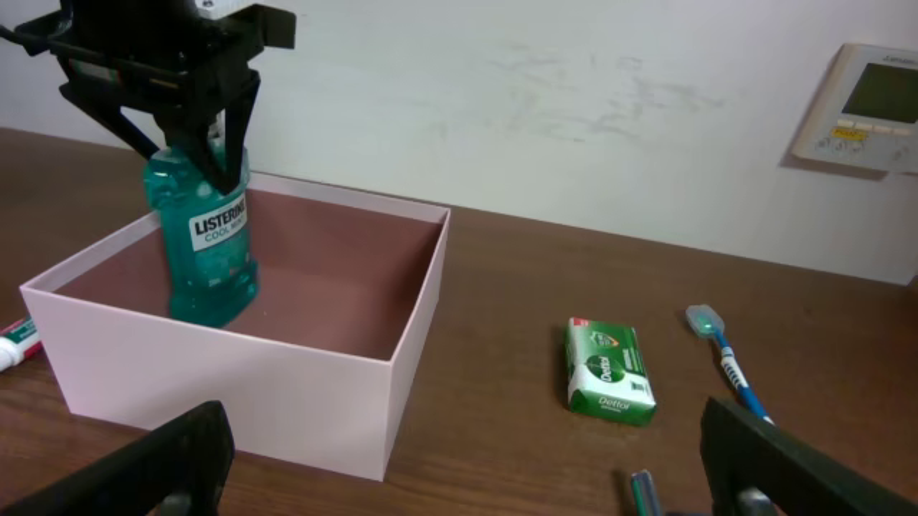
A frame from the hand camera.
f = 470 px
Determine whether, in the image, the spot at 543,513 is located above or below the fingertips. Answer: below
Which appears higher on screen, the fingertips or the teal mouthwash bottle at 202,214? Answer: the teal mouthwash bottle at 202,214
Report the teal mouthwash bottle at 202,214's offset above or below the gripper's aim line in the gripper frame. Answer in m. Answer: 0.028 down
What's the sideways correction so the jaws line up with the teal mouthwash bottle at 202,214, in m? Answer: 0.164 left
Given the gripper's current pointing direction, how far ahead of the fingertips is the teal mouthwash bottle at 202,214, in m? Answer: 0.211
